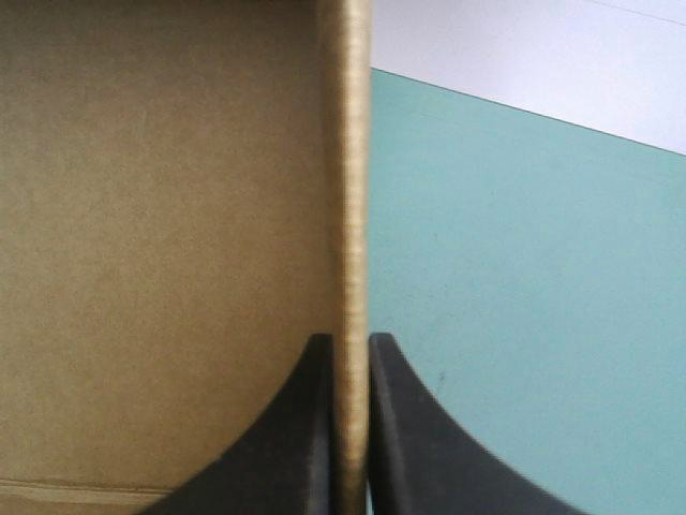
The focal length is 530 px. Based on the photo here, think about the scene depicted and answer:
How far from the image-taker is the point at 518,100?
0.651m

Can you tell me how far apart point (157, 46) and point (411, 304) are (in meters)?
0.389

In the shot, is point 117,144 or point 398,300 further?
point 398,300

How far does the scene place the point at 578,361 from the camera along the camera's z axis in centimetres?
48.3

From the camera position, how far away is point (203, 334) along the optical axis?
0.162 metres

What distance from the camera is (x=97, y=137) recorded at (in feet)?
0.511

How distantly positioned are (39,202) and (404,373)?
0.126 metres

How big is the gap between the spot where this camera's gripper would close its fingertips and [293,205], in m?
0.053

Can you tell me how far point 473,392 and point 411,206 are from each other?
197 millimetres

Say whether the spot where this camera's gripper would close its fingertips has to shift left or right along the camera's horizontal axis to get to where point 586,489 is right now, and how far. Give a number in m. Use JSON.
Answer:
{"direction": "right", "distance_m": 0.193}

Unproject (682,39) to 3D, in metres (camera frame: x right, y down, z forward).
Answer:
(0.392, -0.223, 0.615)

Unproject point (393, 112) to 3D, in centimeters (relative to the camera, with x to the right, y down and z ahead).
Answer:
(6.2, -14.3, 63.0)

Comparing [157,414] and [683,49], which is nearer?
[157,414]

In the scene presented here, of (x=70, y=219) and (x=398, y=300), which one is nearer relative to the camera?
(x=70, y=219)

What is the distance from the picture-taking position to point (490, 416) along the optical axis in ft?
1.479

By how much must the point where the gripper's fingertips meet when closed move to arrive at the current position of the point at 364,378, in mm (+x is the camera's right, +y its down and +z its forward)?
(3, -6, -27)

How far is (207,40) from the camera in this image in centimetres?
15.0

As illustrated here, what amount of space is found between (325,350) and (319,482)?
4.2cm

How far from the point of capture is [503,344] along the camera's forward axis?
0.486 meters

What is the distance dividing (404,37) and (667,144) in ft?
1.106

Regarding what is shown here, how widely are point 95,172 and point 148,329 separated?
0.050 metres

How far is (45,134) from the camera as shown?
6.20 inches

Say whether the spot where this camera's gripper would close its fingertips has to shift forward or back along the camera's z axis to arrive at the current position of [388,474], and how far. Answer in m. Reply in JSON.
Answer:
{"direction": "back", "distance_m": 0.052}

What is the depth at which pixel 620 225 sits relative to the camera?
56.7cm

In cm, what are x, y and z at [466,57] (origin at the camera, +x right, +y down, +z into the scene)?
(15.3, -21.5, 65.4)
